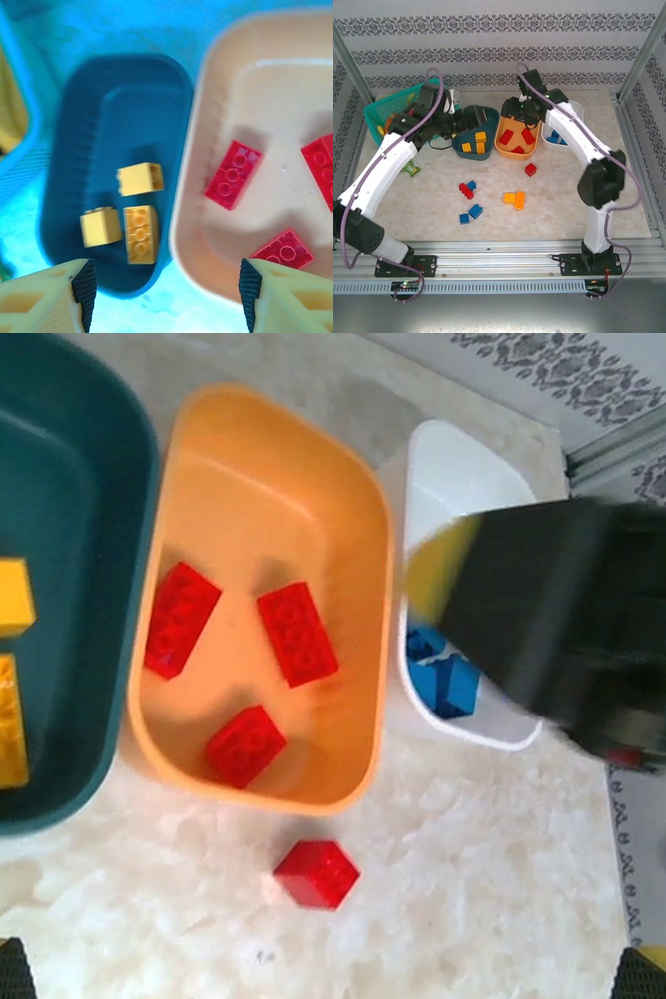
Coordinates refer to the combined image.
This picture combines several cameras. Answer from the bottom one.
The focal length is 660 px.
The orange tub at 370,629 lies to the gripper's right.
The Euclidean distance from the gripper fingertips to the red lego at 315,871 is 12.3 in.
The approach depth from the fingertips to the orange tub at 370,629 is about 14.0 in.
